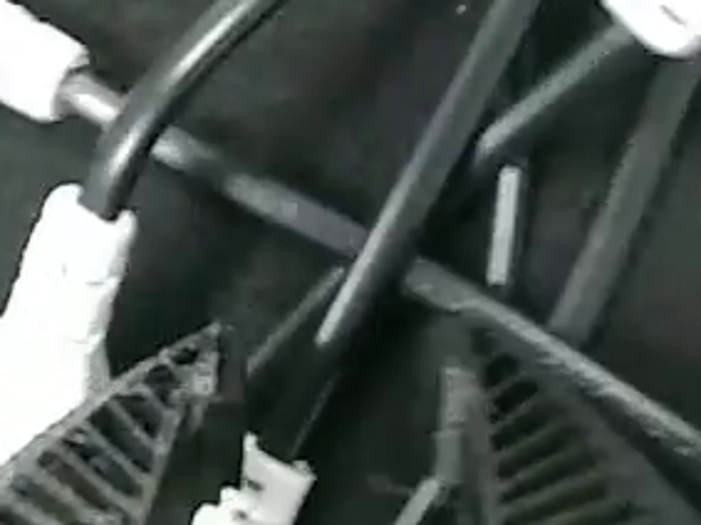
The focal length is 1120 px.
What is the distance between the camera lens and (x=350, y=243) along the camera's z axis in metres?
0.123

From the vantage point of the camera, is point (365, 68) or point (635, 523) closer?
point (635, 523)

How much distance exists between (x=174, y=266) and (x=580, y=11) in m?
0.054

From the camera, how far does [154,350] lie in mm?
132

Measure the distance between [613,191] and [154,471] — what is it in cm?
5.6

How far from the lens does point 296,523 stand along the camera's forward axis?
13.2 centimetres

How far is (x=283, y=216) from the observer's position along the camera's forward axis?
12.4cm

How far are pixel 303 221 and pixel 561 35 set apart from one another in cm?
3.5

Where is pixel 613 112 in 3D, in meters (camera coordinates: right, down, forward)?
(0.029, -0.016, 0.123)

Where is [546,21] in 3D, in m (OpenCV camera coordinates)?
(0.021, -0.027, 0.123)

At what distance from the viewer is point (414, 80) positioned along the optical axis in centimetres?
12.5

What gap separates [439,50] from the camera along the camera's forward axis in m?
0.124

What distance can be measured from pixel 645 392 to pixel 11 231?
75 millimetres

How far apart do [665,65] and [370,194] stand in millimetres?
34

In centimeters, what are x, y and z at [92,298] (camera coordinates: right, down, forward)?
(-2.6, 0.4, 11.4)

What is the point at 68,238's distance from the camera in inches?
4.38

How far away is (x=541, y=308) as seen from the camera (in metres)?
0.126

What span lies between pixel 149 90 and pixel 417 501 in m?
0.055

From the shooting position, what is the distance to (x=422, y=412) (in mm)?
128

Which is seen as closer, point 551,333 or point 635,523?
point 635,523
